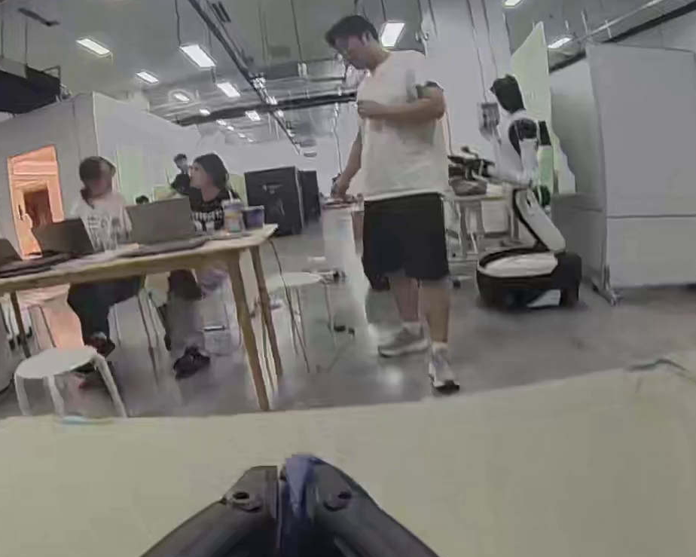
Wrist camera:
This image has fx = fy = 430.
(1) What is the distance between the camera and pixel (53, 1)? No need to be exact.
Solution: The depth is 4.8 metres.
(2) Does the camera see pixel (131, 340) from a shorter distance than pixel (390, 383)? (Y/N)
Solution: N.
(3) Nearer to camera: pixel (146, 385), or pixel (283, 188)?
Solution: I'd say pixel (146, 385).
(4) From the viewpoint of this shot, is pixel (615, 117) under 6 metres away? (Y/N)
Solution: Y.
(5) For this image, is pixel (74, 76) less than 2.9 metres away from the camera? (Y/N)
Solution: N.
